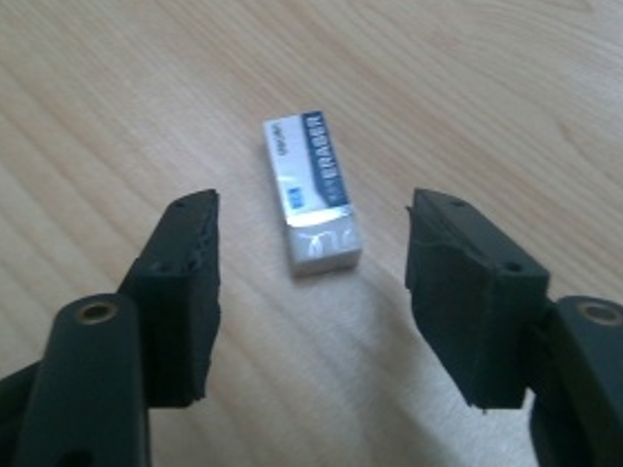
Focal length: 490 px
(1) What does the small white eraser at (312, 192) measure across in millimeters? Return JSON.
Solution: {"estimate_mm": 17}
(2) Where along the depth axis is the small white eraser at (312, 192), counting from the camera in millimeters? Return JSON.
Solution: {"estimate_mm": 126}
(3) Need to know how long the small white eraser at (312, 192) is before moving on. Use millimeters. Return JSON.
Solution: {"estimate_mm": 45}
